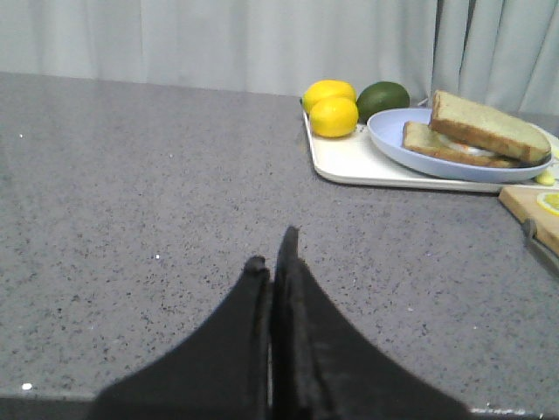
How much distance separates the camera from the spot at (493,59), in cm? Around 79 cm.
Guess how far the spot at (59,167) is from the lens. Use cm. Around 46 cm.
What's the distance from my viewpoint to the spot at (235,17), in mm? Around 737 mm.
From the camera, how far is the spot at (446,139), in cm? Around 53 cm.
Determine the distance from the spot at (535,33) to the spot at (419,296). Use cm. Around 66 cm.
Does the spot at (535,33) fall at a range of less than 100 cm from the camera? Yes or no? Yes.
